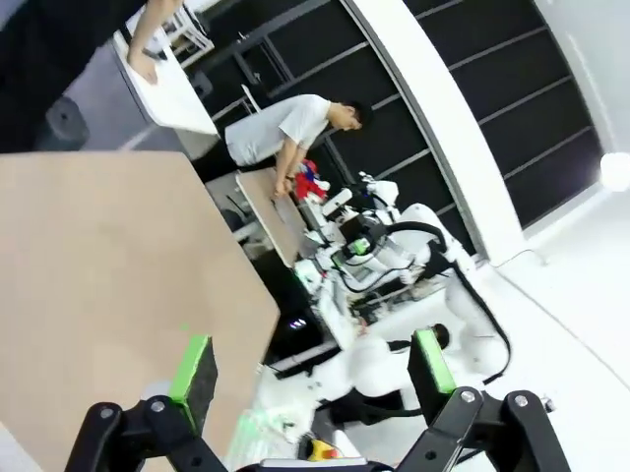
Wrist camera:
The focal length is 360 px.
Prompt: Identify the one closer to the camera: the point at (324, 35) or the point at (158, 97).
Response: point at (158, 97)

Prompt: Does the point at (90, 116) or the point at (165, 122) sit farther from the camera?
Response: point at (90, 116)

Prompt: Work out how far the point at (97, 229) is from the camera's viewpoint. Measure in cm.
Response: 51.2

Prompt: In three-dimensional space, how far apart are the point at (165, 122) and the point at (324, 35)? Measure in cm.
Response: 433.5

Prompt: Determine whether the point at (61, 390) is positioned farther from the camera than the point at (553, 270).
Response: No.

